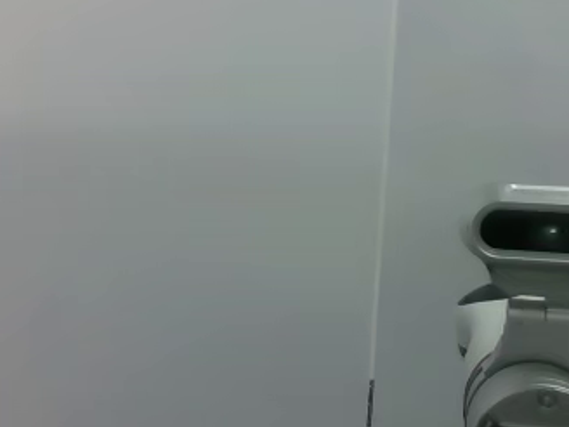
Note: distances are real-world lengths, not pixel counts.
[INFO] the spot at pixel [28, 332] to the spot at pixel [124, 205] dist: 13.5cm
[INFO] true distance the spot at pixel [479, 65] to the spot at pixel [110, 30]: 32.4cm
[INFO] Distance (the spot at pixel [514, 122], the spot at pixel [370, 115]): 14.1cm
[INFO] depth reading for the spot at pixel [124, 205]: 88.9cm
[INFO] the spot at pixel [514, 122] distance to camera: 94.9cm
